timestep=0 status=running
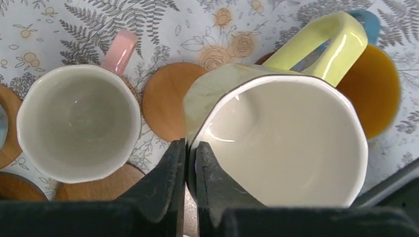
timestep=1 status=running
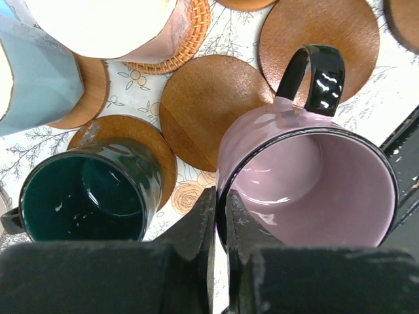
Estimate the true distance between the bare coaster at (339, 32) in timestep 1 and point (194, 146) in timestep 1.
Estimated: 16.7 cm.
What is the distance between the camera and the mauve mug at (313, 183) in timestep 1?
The depth is 18.2 cm.
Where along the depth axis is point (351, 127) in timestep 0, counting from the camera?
Somewhere near 14.7 cm.
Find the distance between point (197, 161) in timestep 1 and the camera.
That's 27.4 cm.
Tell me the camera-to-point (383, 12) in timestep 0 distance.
Maybe 42.5 cm.
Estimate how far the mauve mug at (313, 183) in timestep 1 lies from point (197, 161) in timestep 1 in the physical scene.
Straight line: 12.2 cm.
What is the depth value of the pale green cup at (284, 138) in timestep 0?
About 18.5 cm.
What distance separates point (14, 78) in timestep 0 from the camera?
I'd estimate 31.1 cm.
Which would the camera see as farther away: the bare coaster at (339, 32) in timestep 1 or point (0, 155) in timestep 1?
Point (0, 155) in timestep 1 is further away.
